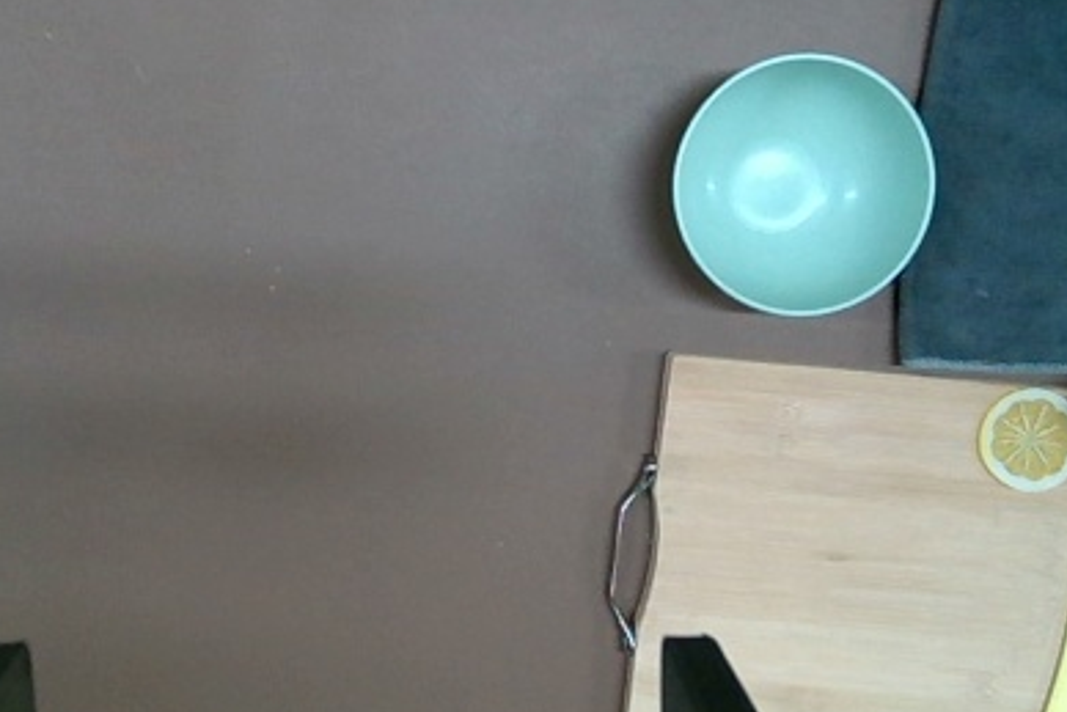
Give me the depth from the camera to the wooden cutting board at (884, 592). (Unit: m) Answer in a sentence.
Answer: The depth at the wooden cutting board at (884, 592) is 0.595 meters.
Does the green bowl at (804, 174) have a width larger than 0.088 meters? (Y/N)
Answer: Y
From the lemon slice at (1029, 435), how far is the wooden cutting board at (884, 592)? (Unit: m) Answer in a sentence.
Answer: The segment joining the lemon slice at (1029, 435) and the wooden cutting board at (884, 592) has a length of 0.118 meters.
